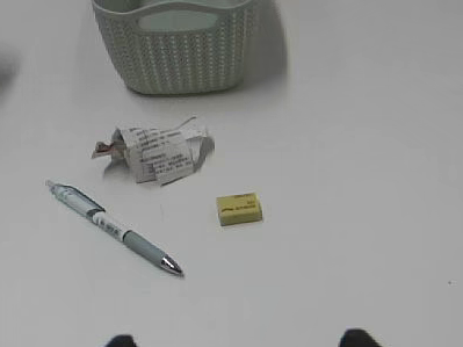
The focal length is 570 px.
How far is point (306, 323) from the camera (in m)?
0.387
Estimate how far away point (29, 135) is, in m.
0.511
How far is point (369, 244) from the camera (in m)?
0.428
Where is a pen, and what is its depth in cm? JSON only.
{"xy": [113, 226], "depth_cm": 43.3}
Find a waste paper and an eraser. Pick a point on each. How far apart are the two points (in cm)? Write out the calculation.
Waste paper: pixel (154, 152), depth ≈ 45.5 cm
Eraser: pixel (239, 210), depth ≈ 43.8 cm
Offset across the image ≈ 8.3 cm
Depth offset = 45.5 − 43.8 = 1.7 cm
Straight-line distance = √(offset across the image² + depth offset²) = √(8.3² + 1.7²) = 8.5 cm
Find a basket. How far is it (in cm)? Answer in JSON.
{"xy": [181, 52], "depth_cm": 49.2}
